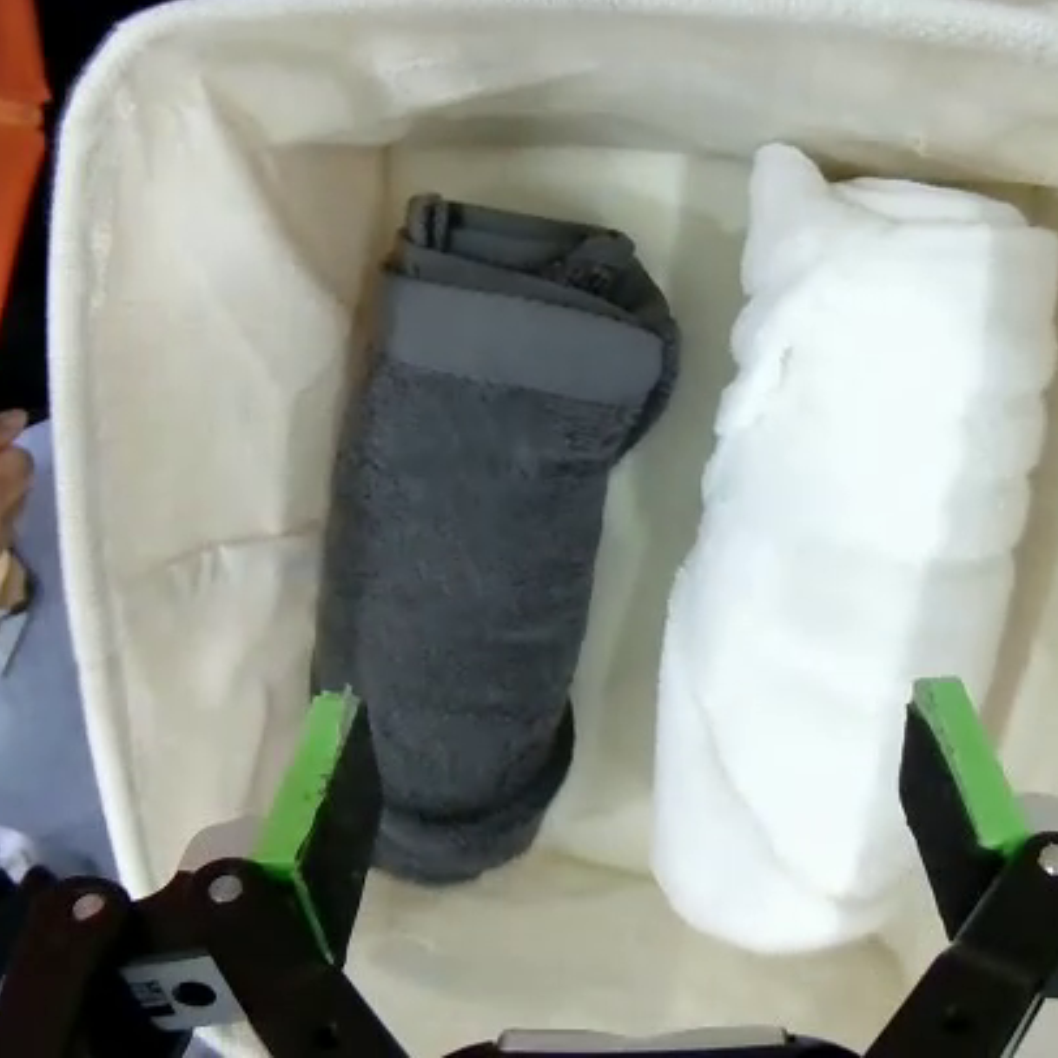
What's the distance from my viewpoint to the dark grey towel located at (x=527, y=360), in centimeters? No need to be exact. 22 cm
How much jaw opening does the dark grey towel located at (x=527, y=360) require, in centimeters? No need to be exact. 7 cm
